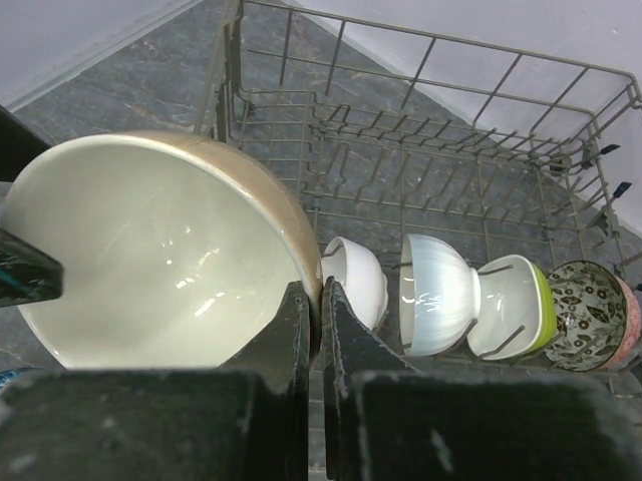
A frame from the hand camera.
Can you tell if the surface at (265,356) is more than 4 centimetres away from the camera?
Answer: yes
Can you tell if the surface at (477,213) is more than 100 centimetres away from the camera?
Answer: no
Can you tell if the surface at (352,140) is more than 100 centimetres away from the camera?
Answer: no
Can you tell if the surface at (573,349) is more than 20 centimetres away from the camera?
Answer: yes
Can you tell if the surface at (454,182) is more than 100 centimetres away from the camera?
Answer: no
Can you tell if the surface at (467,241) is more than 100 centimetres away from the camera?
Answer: no
